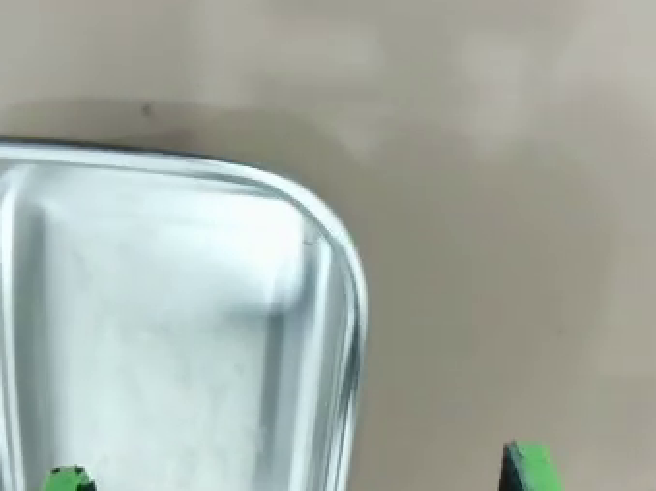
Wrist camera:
Operator: distance from camera to point column 637, row 316?
Robot: Along the camera's viewing axis, point column 637, row 316 is 7.5 inches out.
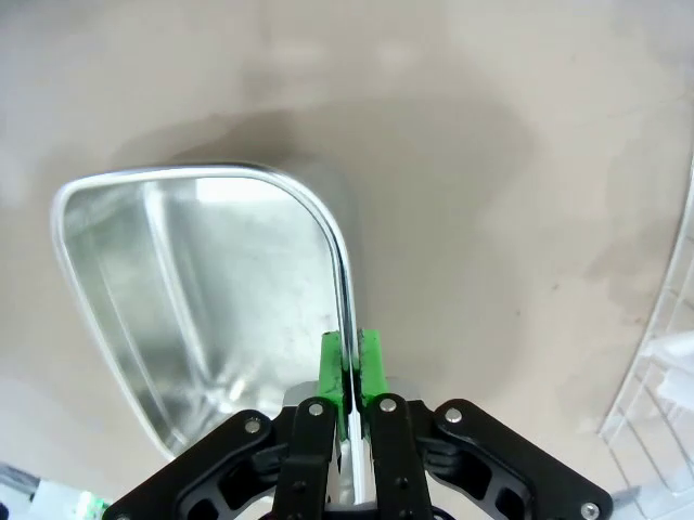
Operator: distance from camera to point column 483, row 16?
Robot: Along the camera's viewing axis, point column 483, row 16 is 5.4 inches out.
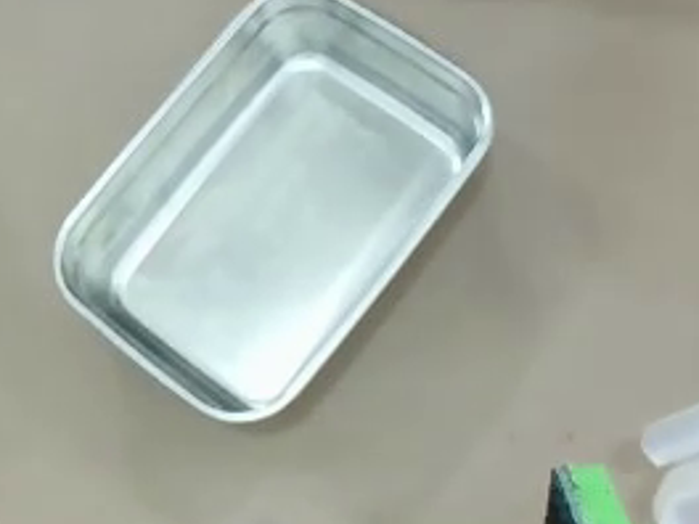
Operator: distance from camera to point column 107, row 295?
Robot: Along the camera's viewing axis, point column 107, row 295 is 17.8 inches out.
